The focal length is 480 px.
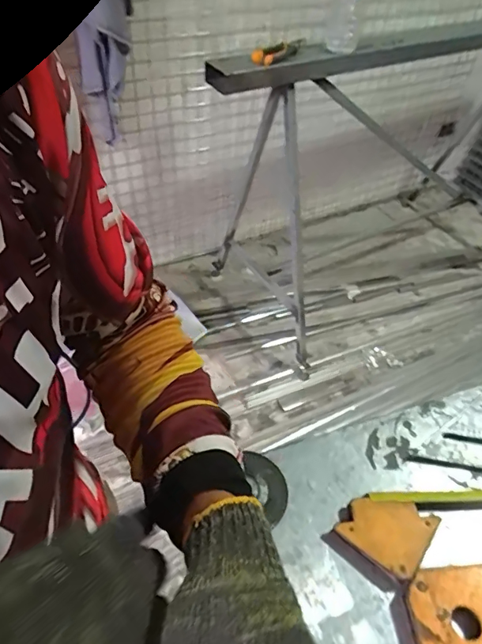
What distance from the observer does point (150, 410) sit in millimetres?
344

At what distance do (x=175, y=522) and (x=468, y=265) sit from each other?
6.677ft

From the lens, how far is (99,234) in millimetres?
319

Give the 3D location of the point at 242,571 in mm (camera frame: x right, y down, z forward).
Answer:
(1, 130, 248)

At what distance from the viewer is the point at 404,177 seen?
7.584ft

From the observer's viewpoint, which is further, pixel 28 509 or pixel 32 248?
pixel 28 509

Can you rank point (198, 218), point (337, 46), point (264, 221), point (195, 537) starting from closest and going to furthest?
point (195, 537), point (337, 46), point (198, 218), point (264, 221)

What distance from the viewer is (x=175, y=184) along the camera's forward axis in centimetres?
179.3

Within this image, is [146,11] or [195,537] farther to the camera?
[146,11]

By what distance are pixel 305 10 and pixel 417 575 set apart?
4.309 ft

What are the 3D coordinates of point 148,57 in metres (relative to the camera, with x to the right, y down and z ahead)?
(-0.270, -0.776, 1.399)

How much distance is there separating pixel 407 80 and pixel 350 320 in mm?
988

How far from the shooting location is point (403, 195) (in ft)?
7.675

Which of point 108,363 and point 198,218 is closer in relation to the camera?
point 108,363

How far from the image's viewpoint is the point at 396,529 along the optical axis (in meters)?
0.491

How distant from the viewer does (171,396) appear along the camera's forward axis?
1.146 ft

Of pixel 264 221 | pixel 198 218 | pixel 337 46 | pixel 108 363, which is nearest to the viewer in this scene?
pixel 108 363

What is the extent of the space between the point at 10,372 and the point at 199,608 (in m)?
0.155

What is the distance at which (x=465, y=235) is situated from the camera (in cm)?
219.4

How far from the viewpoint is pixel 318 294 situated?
6.084ft

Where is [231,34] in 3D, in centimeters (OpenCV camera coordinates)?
(-2.7, -85.6, 142.2)

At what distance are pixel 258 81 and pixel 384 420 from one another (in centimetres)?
83.0

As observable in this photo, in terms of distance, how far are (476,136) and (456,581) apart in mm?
2154
